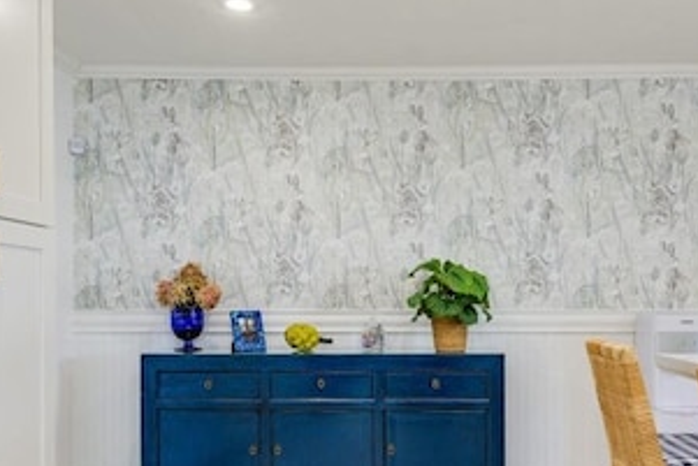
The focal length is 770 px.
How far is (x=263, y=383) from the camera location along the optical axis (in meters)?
3.53

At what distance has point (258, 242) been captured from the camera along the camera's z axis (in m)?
4.04

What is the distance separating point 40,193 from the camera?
8.16 feet

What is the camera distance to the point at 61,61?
3998 mm

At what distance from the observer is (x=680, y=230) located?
12.8 feet

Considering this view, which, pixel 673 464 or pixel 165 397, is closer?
pixel 673 464

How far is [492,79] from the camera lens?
4.05 m

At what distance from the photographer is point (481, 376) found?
347cm

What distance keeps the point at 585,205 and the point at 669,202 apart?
0.43 m

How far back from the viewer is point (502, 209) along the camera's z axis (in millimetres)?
3980

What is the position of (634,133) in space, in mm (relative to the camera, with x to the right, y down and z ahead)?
(1483, -511, 3972)

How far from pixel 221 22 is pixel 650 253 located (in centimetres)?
237

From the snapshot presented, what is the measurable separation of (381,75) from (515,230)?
106 cm

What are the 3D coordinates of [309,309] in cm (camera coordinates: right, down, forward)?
(-20, 40, 397)

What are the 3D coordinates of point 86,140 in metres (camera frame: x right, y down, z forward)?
(-1.35, -0.47, 4.15)

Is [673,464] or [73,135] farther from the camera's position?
[73,135]

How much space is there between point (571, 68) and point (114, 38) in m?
2.22

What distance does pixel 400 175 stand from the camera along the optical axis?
403cm

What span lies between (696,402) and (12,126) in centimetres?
316

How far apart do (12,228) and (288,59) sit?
1.94 m

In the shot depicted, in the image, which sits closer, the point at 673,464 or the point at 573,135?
the point at 673,464
